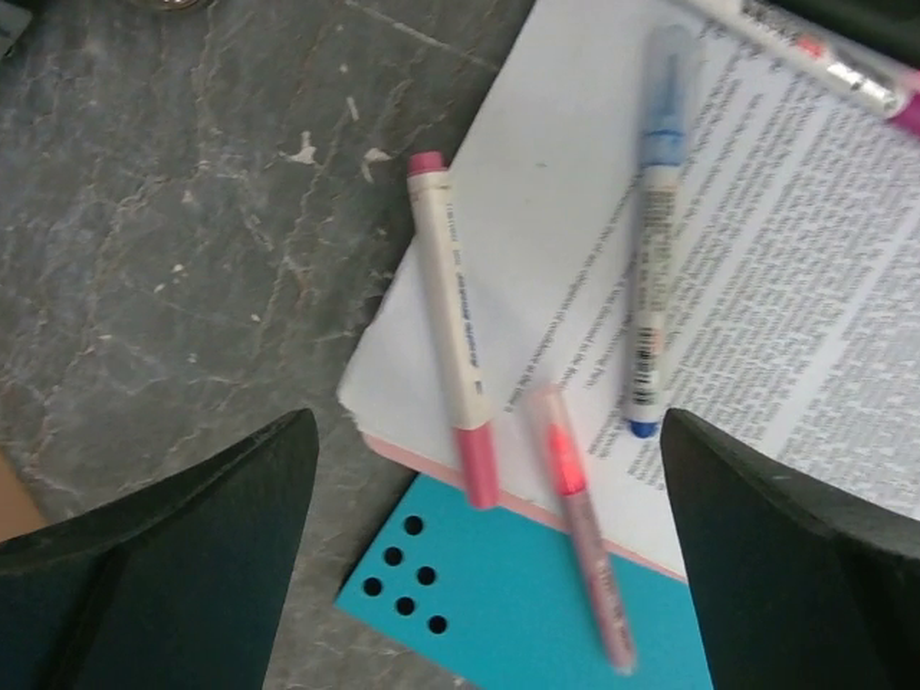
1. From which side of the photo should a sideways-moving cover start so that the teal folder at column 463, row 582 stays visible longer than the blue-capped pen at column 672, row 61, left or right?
right
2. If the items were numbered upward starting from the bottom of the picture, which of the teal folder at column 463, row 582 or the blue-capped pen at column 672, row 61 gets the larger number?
the blue-capped pen
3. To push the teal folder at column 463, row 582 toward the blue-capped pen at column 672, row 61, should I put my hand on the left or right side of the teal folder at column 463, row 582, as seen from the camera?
left
